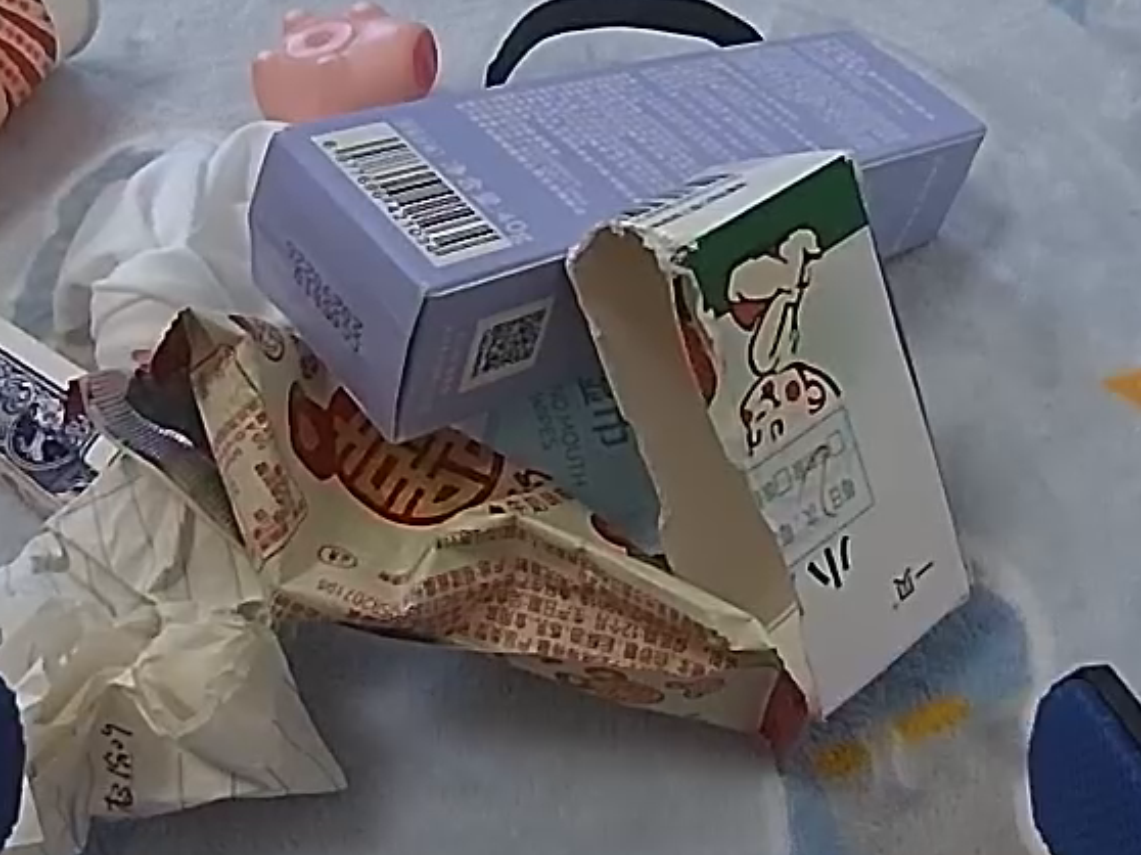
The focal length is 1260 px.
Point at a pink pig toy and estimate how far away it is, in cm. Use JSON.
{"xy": [356, 50], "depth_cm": 29.3}
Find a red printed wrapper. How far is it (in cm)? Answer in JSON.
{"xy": [510, 571], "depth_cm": 18.5}
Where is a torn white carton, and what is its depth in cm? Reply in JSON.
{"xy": [816, 428], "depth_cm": 17.9}
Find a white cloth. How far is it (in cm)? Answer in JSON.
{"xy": [172, 244], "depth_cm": 24.9}
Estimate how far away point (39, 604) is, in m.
0.185
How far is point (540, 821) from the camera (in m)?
0.193
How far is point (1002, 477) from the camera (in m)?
0.232
